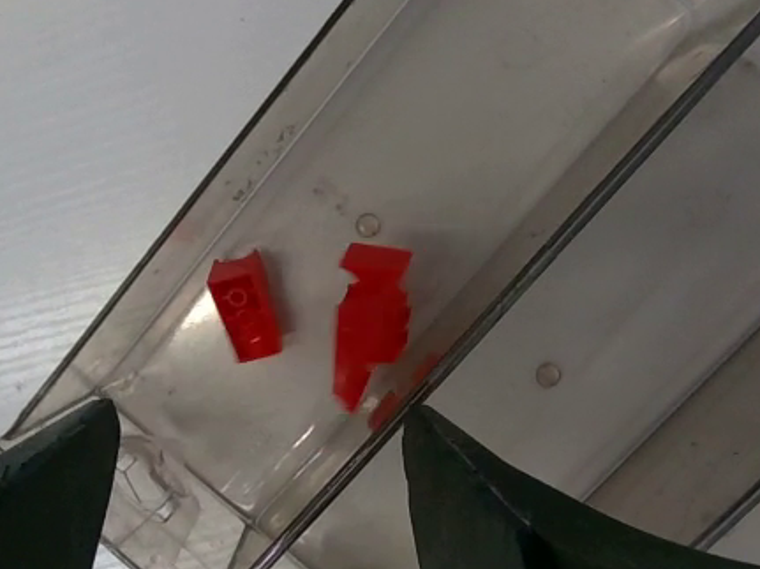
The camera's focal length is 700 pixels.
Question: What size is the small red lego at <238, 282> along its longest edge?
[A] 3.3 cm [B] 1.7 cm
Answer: A

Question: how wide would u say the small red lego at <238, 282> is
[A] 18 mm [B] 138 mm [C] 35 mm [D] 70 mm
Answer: A

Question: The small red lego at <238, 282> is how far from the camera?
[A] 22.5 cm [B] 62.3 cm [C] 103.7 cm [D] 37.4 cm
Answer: A

